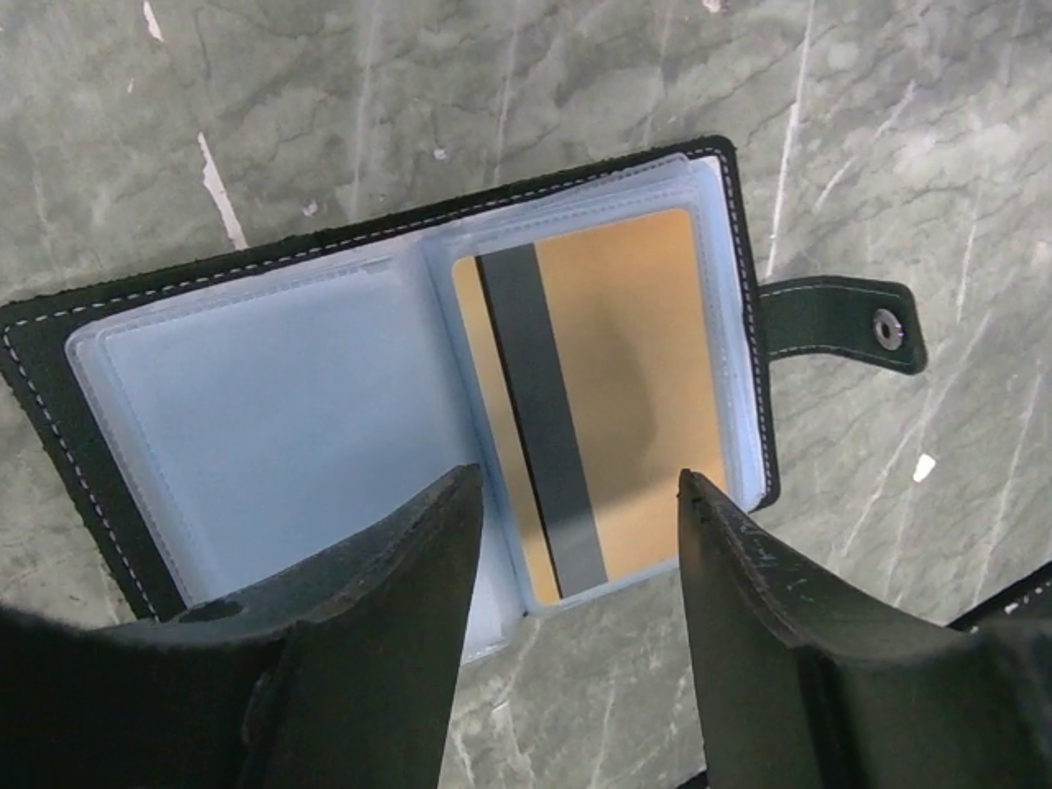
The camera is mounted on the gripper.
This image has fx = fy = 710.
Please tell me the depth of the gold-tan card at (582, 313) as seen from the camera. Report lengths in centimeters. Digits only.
15.5
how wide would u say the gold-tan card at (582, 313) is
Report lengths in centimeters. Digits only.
5.4
